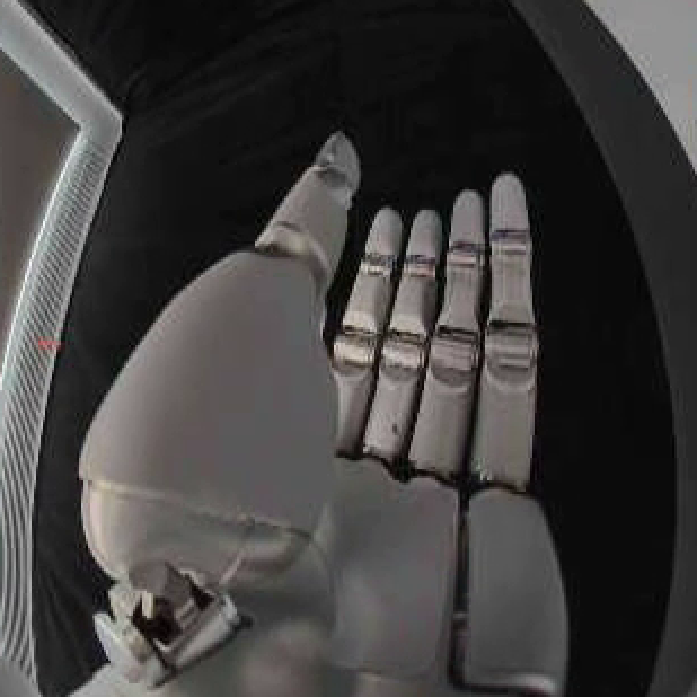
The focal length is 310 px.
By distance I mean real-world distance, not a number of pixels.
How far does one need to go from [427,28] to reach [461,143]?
1.074 feet

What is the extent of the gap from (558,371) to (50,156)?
2.122 m

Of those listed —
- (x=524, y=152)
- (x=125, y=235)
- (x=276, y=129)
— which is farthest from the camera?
(x=125, y=235)

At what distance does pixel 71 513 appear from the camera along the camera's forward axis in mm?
851

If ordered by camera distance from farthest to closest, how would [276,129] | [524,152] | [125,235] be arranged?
[125,235] → [276,129] → [524,152]

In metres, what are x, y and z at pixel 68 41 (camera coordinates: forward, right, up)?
(0.925, -1.634, 1.413)

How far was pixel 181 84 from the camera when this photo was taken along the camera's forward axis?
1051 mm

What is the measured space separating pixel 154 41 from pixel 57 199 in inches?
33.95

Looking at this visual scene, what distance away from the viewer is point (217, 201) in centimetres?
79.5

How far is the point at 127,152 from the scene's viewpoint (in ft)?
3.825

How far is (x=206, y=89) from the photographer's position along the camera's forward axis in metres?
0.947

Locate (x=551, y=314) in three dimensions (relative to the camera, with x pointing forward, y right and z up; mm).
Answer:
(455, 334, 31)

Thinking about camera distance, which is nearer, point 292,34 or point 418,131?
point 418,131

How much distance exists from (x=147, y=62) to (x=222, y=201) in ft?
4.015

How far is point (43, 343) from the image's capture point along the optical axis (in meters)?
1.009

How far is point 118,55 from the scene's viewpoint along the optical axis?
3.539ft

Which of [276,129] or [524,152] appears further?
[276,129]

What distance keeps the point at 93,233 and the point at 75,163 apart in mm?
402

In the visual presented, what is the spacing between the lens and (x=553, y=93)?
1.594 feet

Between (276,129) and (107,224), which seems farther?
(107,224)

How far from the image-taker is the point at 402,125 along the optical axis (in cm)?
60.7

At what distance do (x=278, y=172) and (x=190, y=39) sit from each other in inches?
40.54

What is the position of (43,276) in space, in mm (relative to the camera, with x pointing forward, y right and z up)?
(1002, -1459, 214)
